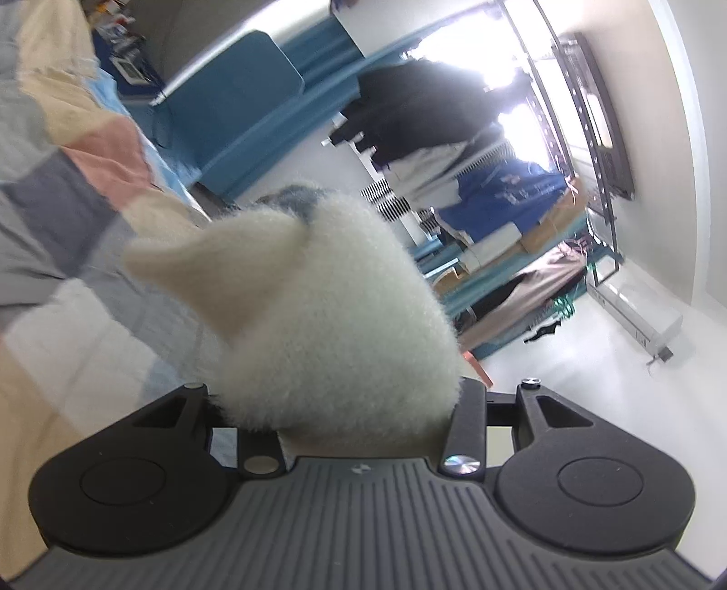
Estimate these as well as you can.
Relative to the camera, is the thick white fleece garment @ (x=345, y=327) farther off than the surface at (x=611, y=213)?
no

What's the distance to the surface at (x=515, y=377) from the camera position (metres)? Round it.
Maybe 2.33 metres.

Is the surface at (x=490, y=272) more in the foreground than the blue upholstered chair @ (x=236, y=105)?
no

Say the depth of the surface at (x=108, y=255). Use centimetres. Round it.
41 centimetres, roughly.

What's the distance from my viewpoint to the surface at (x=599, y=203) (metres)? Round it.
The surface at (x=599, y=203) sits about 1.78 metres away.

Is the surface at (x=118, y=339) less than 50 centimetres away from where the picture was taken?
yes

